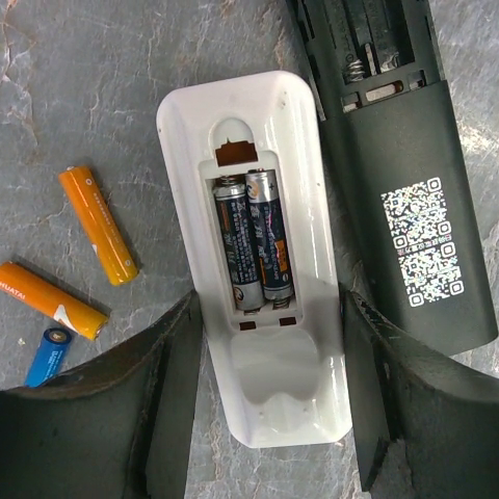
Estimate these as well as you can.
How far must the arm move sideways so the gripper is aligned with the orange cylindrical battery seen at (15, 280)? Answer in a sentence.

The left/right displacement of the orange cylindrical battery seen at (15, 280) relative to the tool tip is 9.5cm to the left.

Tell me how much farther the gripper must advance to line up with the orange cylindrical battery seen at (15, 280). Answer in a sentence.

In the pointing direction, the distance still to close between the jaws and the orange cylindrical battery seen at (15, 280) is 0.6cm.

